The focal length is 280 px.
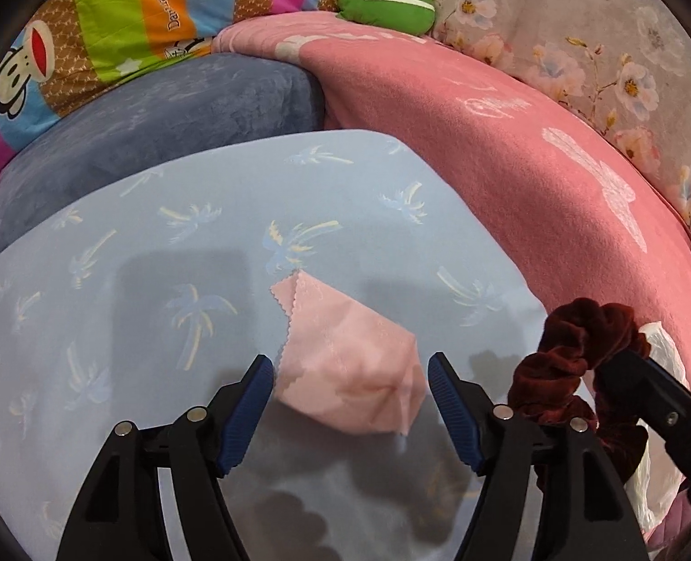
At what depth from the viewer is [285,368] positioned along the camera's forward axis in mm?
124

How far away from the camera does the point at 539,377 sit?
0.085 metres

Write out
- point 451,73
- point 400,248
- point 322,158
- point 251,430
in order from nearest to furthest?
1. point 251,430
2. point 400,248
3. point 322,158
4. point 451,73

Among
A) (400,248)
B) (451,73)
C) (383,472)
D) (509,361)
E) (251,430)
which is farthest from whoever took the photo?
(451,73)

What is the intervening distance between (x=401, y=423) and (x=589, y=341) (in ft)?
0.302

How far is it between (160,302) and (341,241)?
119mm

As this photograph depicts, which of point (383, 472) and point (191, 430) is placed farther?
point (383, 472)

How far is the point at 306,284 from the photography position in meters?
0.153

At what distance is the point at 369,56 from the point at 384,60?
3.0 centimetres

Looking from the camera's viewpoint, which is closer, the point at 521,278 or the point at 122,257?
the point at 122,257

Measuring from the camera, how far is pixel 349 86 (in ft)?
1.205

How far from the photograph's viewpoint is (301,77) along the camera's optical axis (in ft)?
1.348

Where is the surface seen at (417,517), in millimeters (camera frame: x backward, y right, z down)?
(-95, 34, 114)

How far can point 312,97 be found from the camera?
44.7cm

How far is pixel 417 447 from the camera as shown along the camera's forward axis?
4.55 inches

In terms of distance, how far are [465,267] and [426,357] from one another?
7.5 centimetres

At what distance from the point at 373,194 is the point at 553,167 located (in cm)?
22.5

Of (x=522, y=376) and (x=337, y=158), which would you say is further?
(x=337, y=158)

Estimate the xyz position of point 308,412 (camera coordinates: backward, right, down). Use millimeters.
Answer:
(-107, -16, 55)

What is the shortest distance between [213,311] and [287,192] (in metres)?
0.103

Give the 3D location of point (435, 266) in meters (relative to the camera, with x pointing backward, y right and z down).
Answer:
(-0.177, 0.059, -0.009)

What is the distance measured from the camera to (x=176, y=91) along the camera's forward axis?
342 millimetres

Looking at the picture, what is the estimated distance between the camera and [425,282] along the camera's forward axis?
0.168 metres
